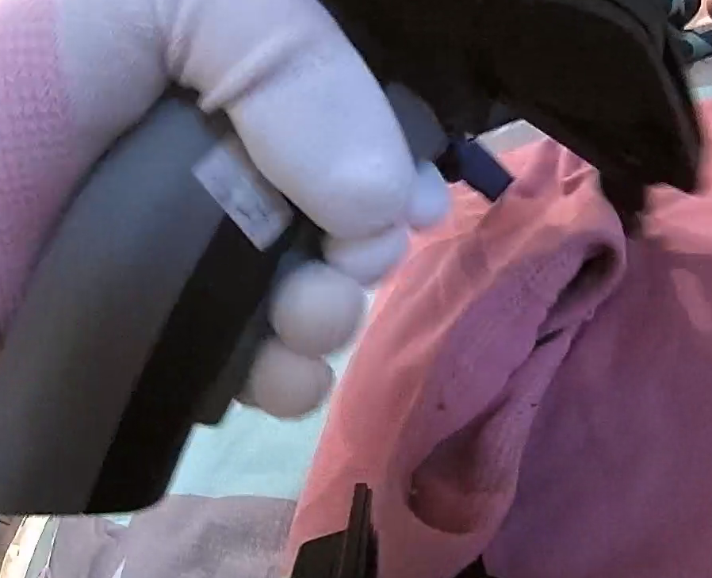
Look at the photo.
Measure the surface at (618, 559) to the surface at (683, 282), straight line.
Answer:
around 8.3 centimetres
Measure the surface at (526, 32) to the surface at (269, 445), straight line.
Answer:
around 18.7 centimetres
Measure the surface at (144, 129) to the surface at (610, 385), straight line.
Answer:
around 11.9 centimetres
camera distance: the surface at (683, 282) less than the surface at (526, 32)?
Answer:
no
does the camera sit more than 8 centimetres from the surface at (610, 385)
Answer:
yes
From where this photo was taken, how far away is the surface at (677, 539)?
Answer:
around 7.3 centimetres
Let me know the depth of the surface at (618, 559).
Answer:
around 7.9 centimetres
